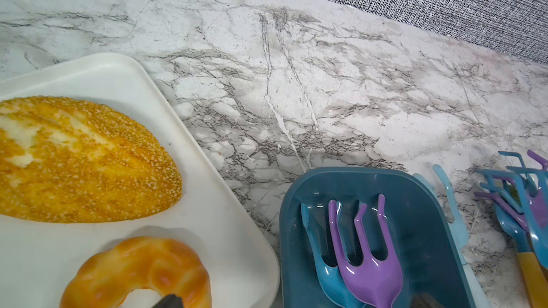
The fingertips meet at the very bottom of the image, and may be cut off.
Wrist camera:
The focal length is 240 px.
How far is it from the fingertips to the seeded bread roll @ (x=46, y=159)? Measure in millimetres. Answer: 195 millimeters
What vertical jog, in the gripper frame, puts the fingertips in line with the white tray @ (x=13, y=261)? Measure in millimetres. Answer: down by 52 millimeters
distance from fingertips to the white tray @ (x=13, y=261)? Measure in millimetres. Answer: 231 millimeters
